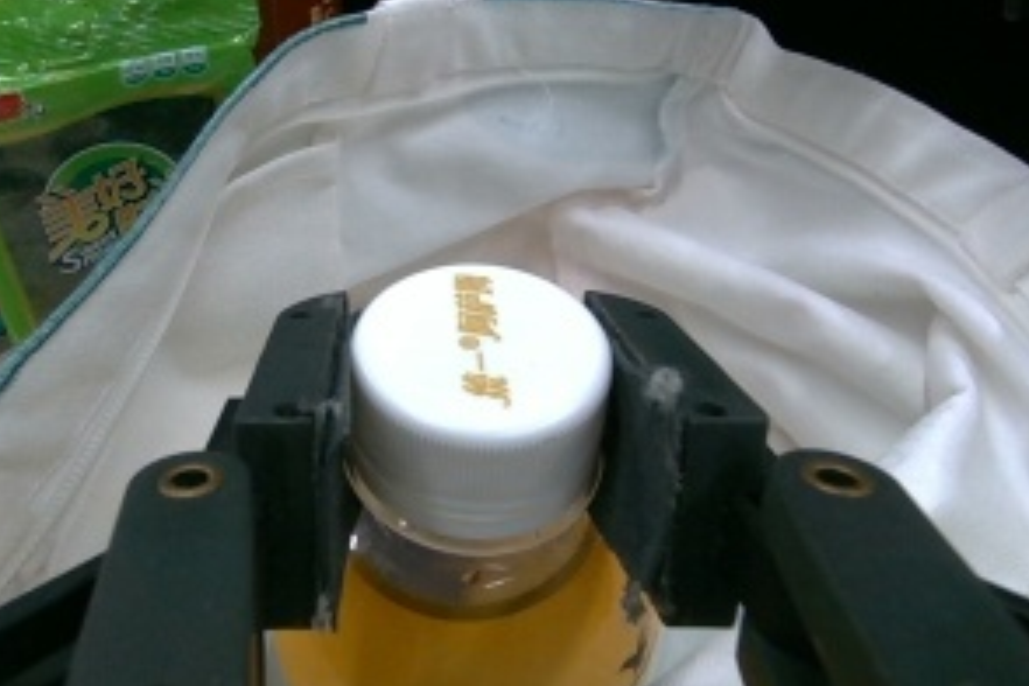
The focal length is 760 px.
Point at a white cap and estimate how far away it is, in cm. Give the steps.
Pixel: (481, 355)
Edges: (355, 400), (603, 400)
Size in pixels = 603 - 355 = 248 px
True size ~ 2.7 cm
Depth = focal length * true size / size in pixels = 760 * 2.7 / 248 = 8.3 cm
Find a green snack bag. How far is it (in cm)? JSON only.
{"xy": [57, 82], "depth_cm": 23.1}
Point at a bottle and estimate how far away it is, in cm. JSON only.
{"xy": [495, 624], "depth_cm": 8.9}
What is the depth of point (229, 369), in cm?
24.9
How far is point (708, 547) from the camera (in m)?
0.076
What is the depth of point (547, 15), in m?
0.238
